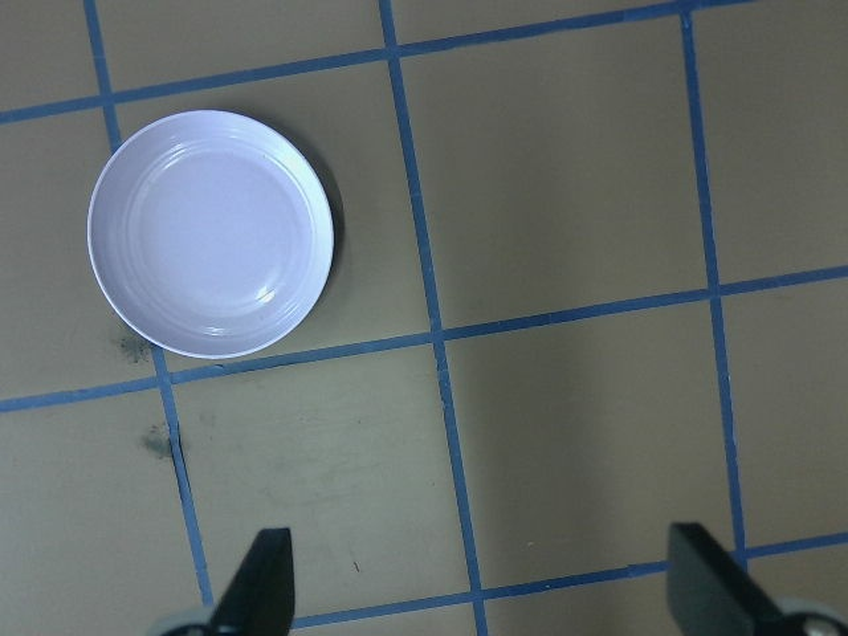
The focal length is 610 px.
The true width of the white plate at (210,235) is 19.6 cm.
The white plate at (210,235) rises 2.2 cm from the table.
